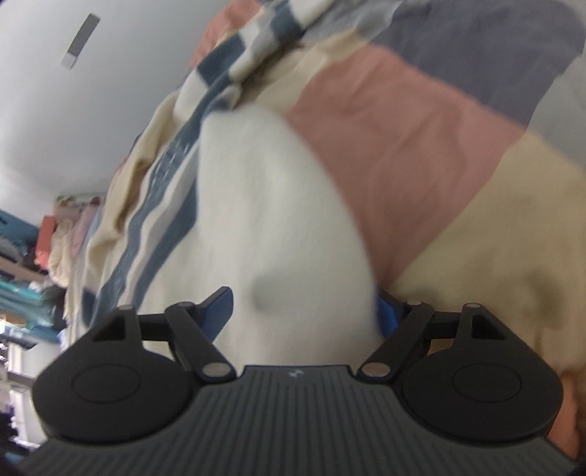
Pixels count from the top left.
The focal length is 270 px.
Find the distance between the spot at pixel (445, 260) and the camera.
about 4.7 in
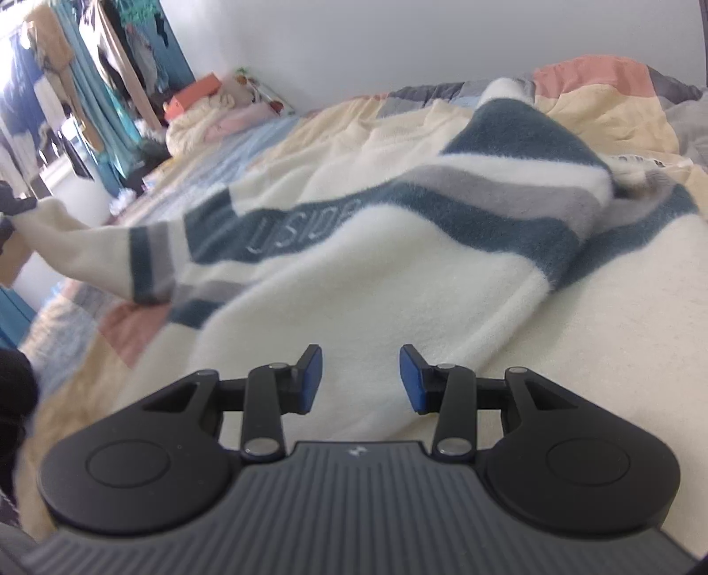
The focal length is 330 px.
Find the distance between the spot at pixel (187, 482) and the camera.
about 1.6 in
